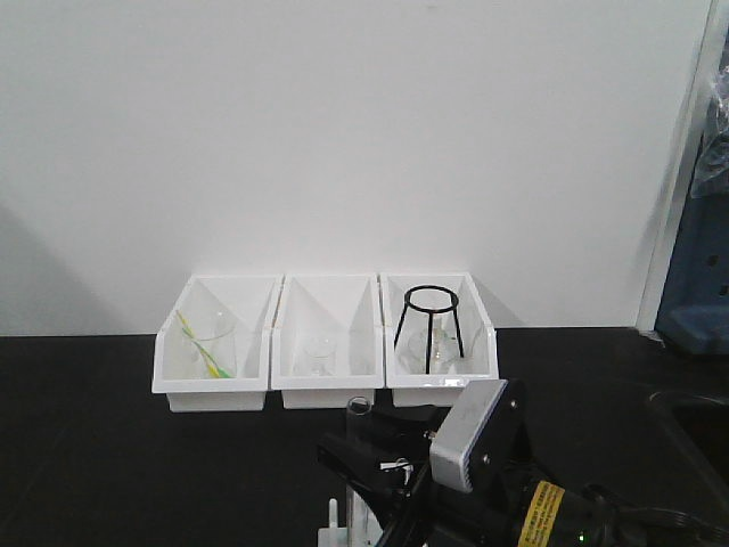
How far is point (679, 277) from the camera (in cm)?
93.3
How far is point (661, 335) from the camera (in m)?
0.966
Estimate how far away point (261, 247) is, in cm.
92.7
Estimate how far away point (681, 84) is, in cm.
83.4
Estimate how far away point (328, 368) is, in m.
0.880
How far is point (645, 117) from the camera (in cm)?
86.1
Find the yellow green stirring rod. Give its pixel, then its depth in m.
(215, 369), 0.864 m
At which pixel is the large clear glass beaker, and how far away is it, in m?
(212, 333), 0.960 m
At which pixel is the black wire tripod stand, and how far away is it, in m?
(432, 300), 0.958 m
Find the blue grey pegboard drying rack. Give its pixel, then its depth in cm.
(694, 307), 95.7 cm
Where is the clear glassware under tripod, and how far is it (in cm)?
(410, 352), 92.0 cm
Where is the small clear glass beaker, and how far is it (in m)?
(322, 351), 0.917 m
